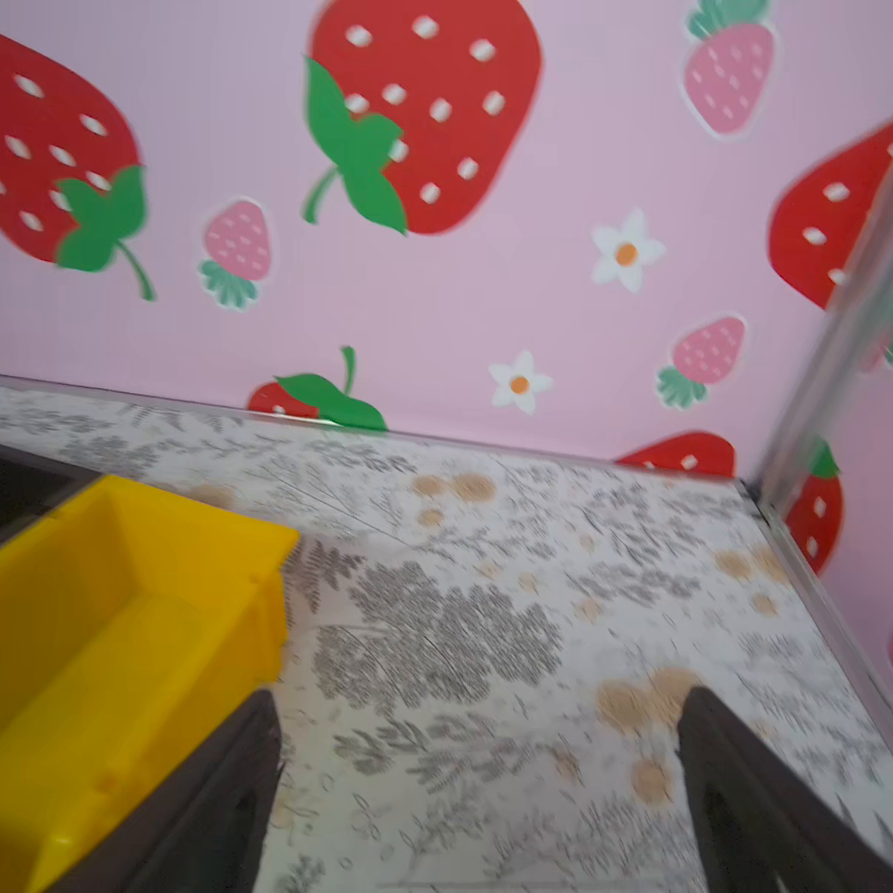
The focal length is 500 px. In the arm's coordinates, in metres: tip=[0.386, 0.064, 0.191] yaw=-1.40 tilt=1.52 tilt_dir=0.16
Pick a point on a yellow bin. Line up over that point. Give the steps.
Yellow bin: pixel (4, 696)
Where the gripper would land: below the image
Gap right in the image ≈ -0.211 m
Gap up in the image ≈ 0.092 m
Image right, in the arm's axes = (cos(yaw), sin(yaw)) = (cos(-1.40), sin(-1.40)) = (0.170, -0.985)
Image up, in the arm's axes = (-sin(yaw), cos(yaw)) = (0.985, 0.170)
Move = gap right × image right + gap up × image up = -0.211 × (0.170, -0.985) + 0.092 × (0.985, 0.170) = (0.055, 0.223) m
Target = tip + move = (0.386, 0.064) + (0.055, 0.223) = (0.441, 0.287) m
Length of the move = √(0.055² + 0.223²) = 0.230 m
Already lined up (within 0.02 m)? 0.230 ≥ 0.02, so no
